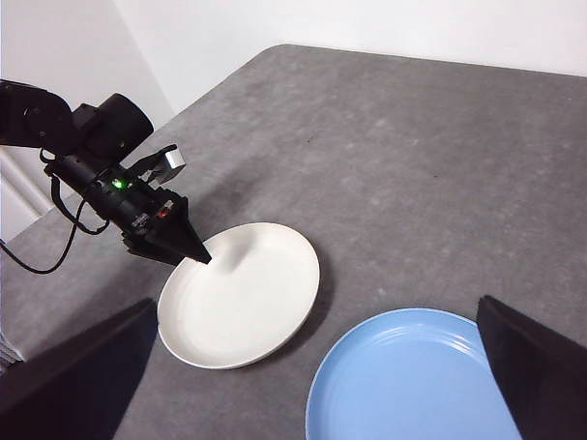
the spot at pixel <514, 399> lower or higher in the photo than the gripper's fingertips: Lower.
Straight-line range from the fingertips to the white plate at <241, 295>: 16 inches.
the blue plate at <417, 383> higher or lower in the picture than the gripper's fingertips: Lower.
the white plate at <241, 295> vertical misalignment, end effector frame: 9 inches down.
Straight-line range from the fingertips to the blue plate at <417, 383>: 13 inches.
